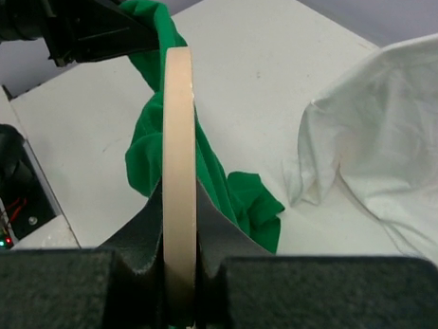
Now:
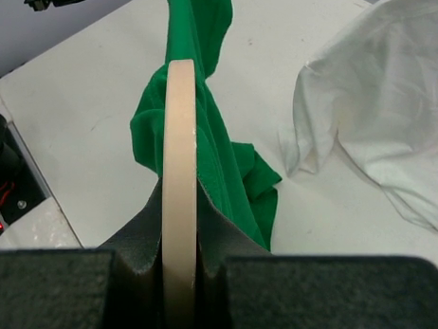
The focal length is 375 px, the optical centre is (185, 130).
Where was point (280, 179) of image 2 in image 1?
[283, 209]
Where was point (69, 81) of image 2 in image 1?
[83, 103]
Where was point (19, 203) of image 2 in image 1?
[30, 219]
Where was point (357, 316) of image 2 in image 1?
on the gripper
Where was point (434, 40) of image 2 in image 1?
[431, 86]
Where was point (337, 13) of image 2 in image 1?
[341, 52]
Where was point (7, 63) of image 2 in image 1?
[23, 83]
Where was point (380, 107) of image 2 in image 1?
[380, 145]
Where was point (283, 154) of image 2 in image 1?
[287, 184]
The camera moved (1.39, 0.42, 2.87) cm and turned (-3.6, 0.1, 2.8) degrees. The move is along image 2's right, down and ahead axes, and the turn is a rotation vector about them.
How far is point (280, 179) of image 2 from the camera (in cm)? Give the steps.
In image 1: (283, 209)
Lens distortion: small
Without the rotation = (283, 209) rotated by (3.6, -0.1, -2.8) degrees = (284, 180)
Disparity in x = 284 − 280 = 4 px, too small to triangulate
Depth by eye ≈ 55.3 cm
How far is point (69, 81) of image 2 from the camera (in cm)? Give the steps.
In image 1: (83, 103)
Lens distortion: small
Without the rotation = (83, 103) rotated by (3.6, -0.1, -2.8) degrees = (80, 84)
Disparity in x = 80 − 69 = 11 px
Pixels from centre = 80 − 185 = -105 px
Depth = (focal length × move right − pixels from centre × move ahead) / disparity = (375 × 1.39 − (-105) × 2.87) / 11 = (521.25 − (-301.35)) / 11 = 822.6 / 11 = 74.8 cm
